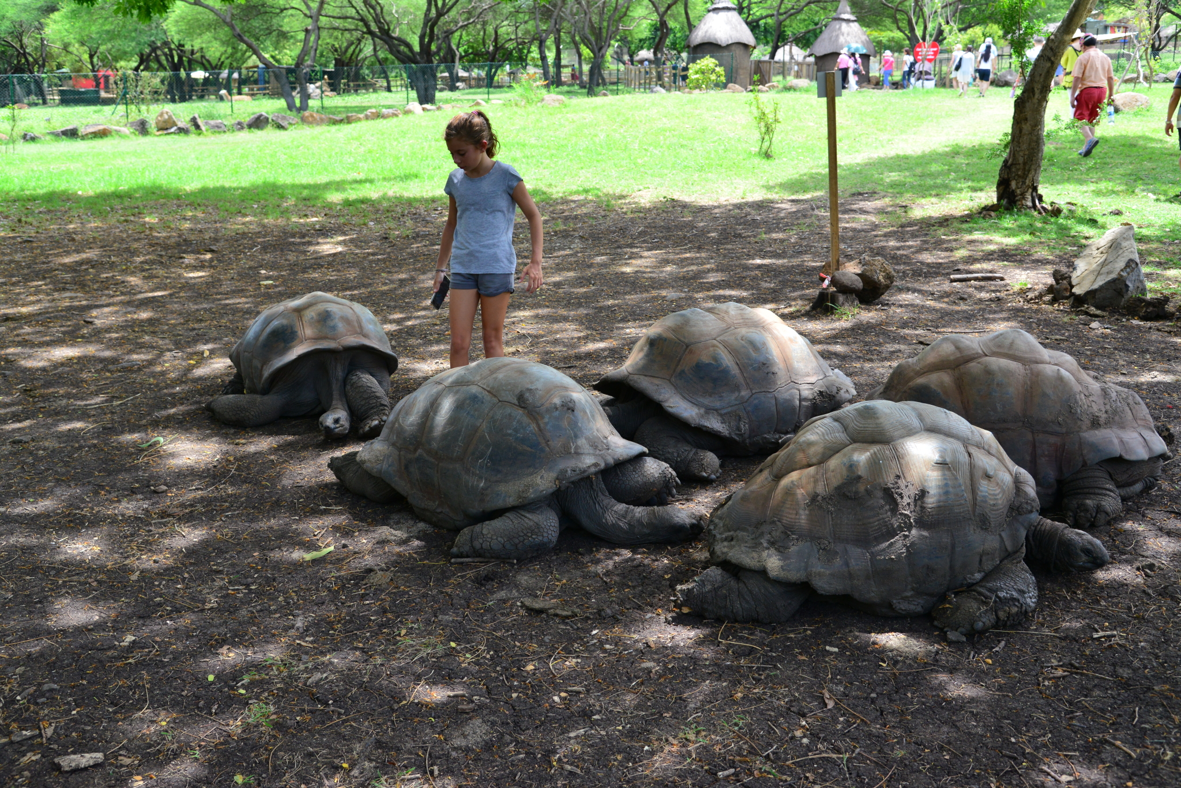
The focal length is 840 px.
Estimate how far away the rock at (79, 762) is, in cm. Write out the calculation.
Edge pixels: (55, 763), (104, 755)
True size ≈ 15.3 cm
Size in the image = √((104 − 55)² + (763 − 755)²) = 50 px
Distance = focal length × true size / size in the image = 840 × 15.3 / 50 = 257.0 cm
